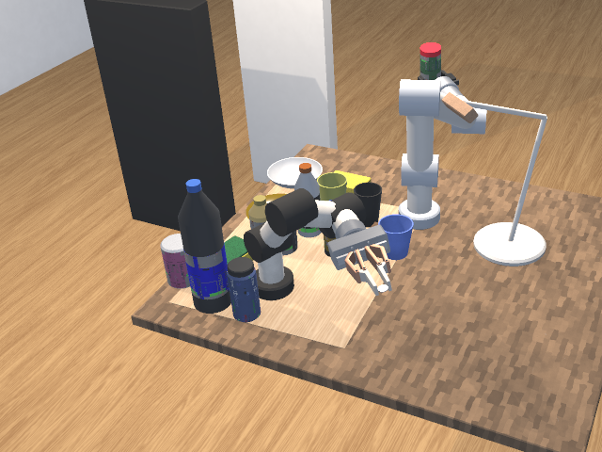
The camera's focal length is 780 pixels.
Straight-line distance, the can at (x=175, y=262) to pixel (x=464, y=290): 2.1 feet.
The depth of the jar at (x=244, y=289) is 5.3 feet.
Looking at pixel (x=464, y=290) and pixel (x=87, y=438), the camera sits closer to pixel (x=464, y=290).
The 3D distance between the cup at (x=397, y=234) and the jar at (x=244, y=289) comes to 1.3 feet.
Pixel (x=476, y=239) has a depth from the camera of 6.1 feet.
